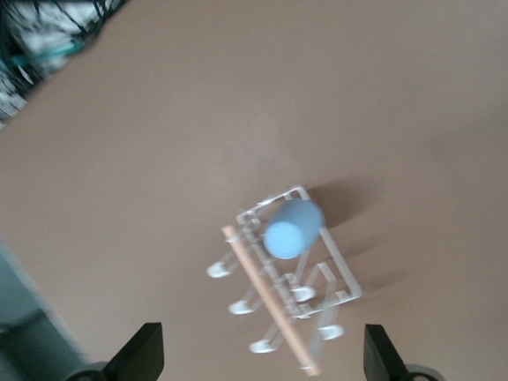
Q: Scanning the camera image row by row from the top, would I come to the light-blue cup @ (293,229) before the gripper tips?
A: yes
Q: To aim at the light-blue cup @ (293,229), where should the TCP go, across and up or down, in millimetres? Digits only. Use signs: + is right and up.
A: [20, 19]
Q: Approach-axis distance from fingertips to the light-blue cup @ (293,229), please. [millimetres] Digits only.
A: 280
